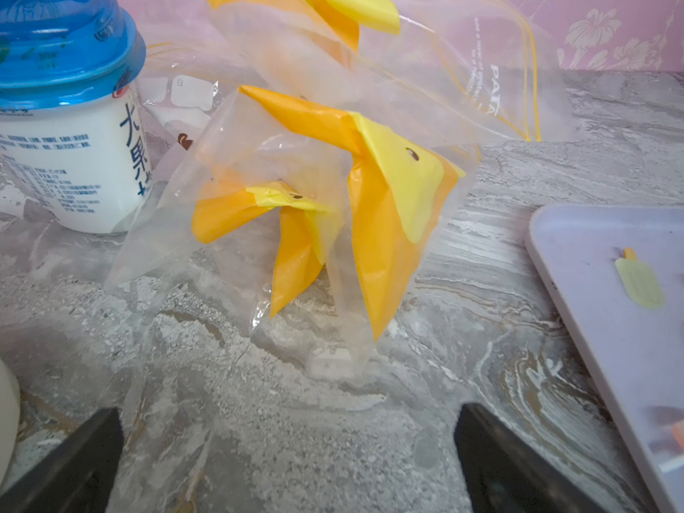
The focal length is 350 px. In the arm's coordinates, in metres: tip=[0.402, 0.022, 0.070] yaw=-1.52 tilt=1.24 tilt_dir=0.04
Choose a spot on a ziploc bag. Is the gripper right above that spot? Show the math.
Ziploc bag: at (299, 188)
Where the gripper would land: (286, 472)
Gap right in the image ≈ 0.003 m
Gap up in the image ≈ 0.087 m
Image right, in the arm's axes = (cos(yaw), sin(yaw)) = (cos(-1.52), sin(-1.52)) = (0.051, -0.999)
Image up, in the arm's axes = (-sin(yaw), cos(yaw)) = (0.999, 0.051)
Move = gap right × image right + gap up × image up = 0.003 × (0.051, -0.999) + 0.087 × (0.999, 0.051) = (0.087, 0.001) m
Target = tip + move = (0.402, 0.022) + (0.087, 0.001) = (0.489, 0.023) m
Length of the move = √(0.087² + 0.001²) = 0.087 m
Lined up (within 0.02 m)? 0.087 ≥ 0.02, so no
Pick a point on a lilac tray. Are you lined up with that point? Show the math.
Lilac tray: at (661, 381)
Where the gripper would land: (286, 472)
Gap right in the image ≈ 0.169 m
Gap up in the image ≈ 0.031 m
Image right, in the arm's axes = (cos(yaw), sin(yaw)) = (cos(-1.52), sin(-1.52)) = (0.051, -0.999)
Image up, in the arm's axes = (-sin(yaw), cos(yaw)) = (0.999, 0.051)
Move = gap right × image right + gap up × image up = 0.169 × (0.051, -0.999) + 0.031 × (0.999, 0.051) = (0.040, -0.167) m
Target = tip + move = (0.402, 0.022) + (0.040, -0.167) = (0.442, -0.145) m
Length of the move = √(0.040² + (-0.167)²) = 0.172 m
Lined up (within 0.02 m)? 0.172 ≥ 0.02, so no
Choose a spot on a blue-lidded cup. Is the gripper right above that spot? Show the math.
Blue-lidded cup: at (24, 48)
Where the gripper would land: (286, 472)
Gap right in the image ≈ -0.106 m
Gap up in the image ≈ 0.113 m
Image right, in the arm's axes = (cos(yaw), sin(yaw)) = (cos(-1.52), sin(-1.52)) = (0.051, -0.999)
Image up, in the arm's axes = (-sin(yaw), cos(yaw)) = (0.999, 0.051)
Move = gap right × image right + gap up × image up = -0.106 × (0.051, -0.999) + 0.113 × (0.999, 0.051) = (0.107, 0.112) m
Target = tip + move = (0.402, 0.022) + (0.107, 0.112) = (0.509, 0.134) m
Length of the move = √(0.107² + 0.112²) = 0.155 m
Lined up (within 0.02 m)? 0.155 ≥ 0.02, so no
